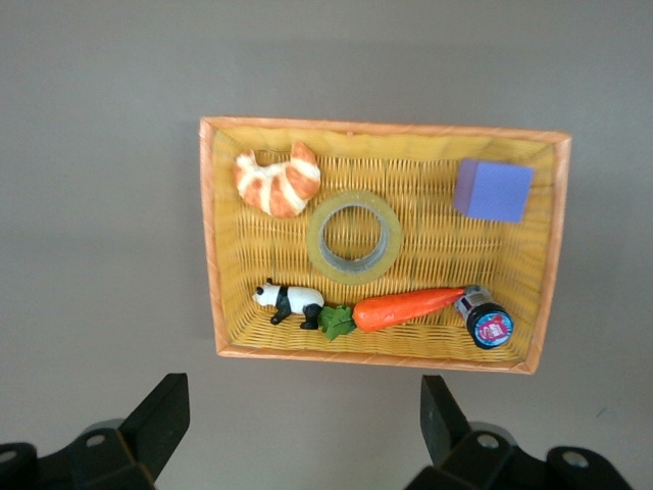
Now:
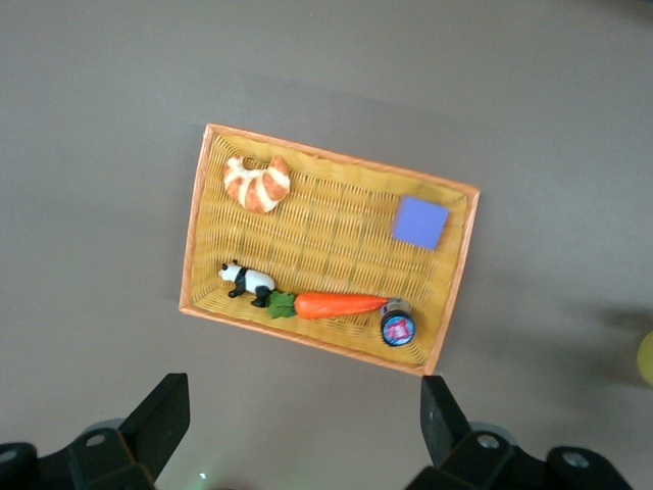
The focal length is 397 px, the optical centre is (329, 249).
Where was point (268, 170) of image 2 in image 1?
[292, 163]
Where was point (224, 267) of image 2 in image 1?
[260, 291]
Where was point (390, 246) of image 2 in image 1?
[455, 225]
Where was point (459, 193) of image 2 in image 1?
[541, 144]
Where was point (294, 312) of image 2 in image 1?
[354, 327]
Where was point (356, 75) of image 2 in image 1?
[376, 14]
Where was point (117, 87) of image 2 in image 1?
[74, 93]
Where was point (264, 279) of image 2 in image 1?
[311, 295]
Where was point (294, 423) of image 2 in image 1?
[373, 444]
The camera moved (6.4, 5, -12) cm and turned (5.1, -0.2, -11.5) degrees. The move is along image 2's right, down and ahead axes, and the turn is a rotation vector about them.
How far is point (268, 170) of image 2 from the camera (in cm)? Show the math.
In image 1: (292, 163)
Lens distortion: small
With the camera's turn undone = (292, 163) rotated by (-5.1, 0.2, 11.5) degrees = (308, 194)
Disparity in x = 308 - 268 = 40 px
Pixels from centre = 308 - 329 = -21 px
Depth = (focal length · move right - pixels from centre · move ahead) / disparity = (397 · 6.4 - (-21) · (-12)) / 40 = (2540.8 - 252) / 40 = 2288.8 / 40 = 57.2 cm
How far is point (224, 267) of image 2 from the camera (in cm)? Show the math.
In image 1: (260, 291)
Lens distortion: small
With the camera's turn undone = (260, 291) rotated by (-5.1, 0.2, 11.5) degrees = (250, 312)
Disparity in y = 312 - 267 = 45 px
Pixels from centre = 312 - 249 = 63 px
Depth = (focal length · move down - pixels from centre · move ahead) / disparity = (397 · 5 - 63 · (-12)) / 45 = (1985 - (-756)) / 45 = 2741 / 45 = 60.9 cm
